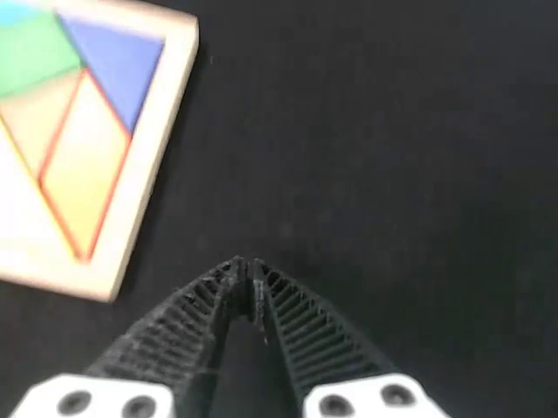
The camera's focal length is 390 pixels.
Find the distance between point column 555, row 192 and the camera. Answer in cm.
Approximately 17.0 centimeters.

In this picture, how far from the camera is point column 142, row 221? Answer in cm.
Estimated at 14.9 centimeters.

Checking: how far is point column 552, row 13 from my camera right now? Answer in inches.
That's 7.7 inches.

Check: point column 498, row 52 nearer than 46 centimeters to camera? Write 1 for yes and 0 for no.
1

